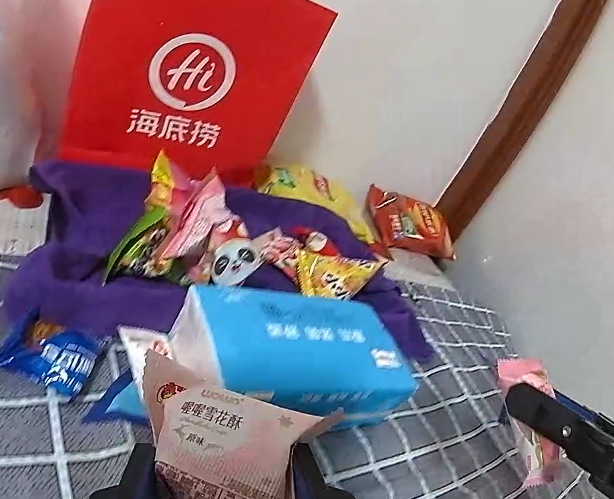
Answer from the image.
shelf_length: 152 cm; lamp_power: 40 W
Between point (429, 338) and the red paper bag @ (188, 67), what's closest to the camera?
The red paper bag @ (188, 67) is in front.
Work out how far the towel @ (75, 261) is from the camera's viewpoint.
Looks like 26.6 centimetres.
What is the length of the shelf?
The shelf is 152 cm long.
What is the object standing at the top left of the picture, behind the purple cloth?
It is a red paper bag with a white round logo and Chinese characters.
From this vantage point, how far off is point (541, 127)?
The camera is 67.8 centimetres from point (541, 127).
Find out if the tissue pack @ (295, 355) is farther than 39 centimetres from the camera
Answer yes or no.
no
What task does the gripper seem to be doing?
Picking up and moving packaged snacks
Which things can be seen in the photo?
Snack packets, red bag, purple cloth, blue pack, checked cloth, gripper
